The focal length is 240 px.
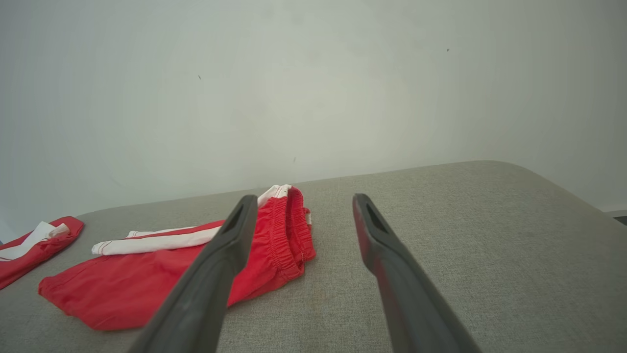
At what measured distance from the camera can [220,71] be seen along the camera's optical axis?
53.8 centimetres

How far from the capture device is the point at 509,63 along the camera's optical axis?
0.472 m

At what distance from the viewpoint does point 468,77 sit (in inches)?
19.41

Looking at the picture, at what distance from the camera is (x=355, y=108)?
543 mm

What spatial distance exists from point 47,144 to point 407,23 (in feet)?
3.284

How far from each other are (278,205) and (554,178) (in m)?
0.703

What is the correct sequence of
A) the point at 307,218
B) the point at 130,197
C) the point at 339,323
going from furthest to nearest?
the point at 130,197 > the point at 307,218 > the point at 339,323

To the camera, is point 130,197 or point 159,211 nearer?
point 159,211

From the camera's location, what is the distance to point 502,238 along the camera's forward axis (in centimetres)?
24.8

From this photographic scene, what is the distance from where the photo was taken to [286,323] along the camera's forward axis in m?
0.211

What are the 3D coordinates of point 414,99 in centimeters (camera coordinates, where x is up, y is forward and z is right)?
(20.7, 52.4, 22.4)

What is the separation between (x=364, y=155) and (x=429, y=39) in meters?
0.269

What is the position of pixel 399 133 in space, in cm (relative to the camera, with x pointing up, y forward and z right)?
(14.0, 55.8, 20.4)

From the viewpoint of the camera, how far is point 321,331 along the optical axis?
0.654 ft

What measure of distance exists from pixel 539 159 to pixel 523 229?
0.442m

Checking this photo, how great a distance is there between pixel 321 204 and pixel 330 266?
131mm

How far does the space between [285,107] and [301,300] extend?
45.2 centimetres

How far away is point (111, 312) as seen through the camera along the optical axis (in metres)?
0.230

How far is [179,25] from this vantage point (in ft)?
1.664

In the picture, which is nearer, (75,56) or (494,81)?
(494,81)

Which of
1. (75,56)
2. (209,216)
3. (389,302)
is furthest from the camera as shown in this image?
(75,56)

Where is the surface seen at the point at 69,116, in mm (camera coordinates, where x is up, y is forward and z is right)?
(207, 616, -658)

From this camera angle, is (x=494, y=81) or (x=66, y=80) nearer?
(x=494, y=81)
